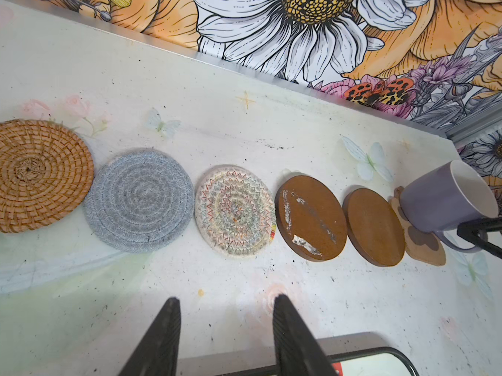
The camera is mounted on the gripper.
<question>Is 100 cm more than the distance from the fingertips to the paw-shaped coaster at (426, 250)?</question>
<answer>yes</answer>
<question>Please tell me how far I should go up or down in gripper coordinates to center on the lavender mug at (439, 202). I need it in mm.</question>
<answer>down by 115 mm</answer>
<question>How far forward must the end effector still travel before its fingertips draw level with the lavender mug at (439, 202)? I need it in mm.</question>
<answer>241 mm</answer>
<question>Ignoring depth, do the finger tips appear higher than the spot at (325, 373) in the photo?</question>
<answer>yes</answer>
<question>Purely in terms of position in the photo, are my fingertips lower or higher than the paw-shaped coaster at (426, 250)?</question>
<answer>lower</answer>
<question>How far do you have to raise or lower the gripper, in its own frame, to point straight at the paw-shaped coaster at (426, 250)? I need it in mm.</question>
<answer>down by 198 mm</answer>
